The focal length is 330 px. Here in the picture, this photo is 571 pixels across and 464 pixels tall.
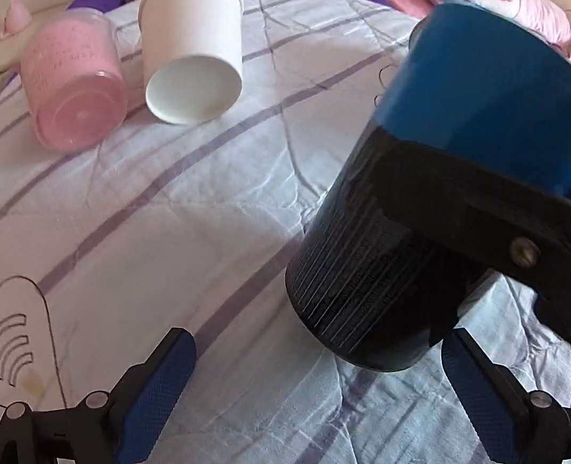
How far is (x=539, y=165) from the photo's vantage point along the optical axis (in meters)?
0.06

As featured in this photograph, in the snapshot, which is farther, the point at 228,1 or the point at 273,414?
the point at 228,1

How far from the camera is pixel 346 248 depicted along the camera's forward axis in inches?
3.60

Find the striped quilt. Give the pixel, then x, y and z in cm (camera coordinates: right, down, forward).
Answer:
[163, 220], at (-5.5, -0.5, 14.0)

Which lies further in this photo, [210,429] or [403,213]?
[210,429]

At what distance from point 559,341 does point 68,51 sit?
1.022 ft

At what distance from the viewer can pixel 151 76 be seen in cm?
13.8

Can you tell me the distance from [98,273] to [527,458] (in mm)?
155

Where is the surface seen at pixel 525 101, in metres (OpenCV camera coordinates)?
(0.051, -0.029, 0.053)

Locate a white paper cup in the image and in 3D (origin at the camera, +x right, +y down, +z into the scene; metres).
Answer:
(190, 49), at (-0.048, -0.088, 0.137)

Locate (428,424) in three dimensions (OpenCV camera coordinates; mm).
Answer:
(57, 79, 108)

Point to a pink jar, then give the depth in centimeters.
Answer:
[74,92], 12.4 centimeters

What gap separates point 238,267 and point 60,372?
3.51 inches

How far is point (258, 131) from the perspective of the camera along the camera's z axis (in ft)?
0.58

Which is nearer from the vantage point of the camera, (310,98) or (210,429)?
(210,429)

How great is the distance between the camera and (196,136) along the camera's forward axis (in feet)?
0.55

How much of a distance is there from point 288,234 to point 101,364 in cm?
9.8

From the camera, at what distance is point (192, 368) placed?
108 mm

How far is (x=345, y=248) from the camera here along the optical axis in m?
0.09

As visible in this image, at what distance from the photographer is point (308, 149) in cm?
17.5
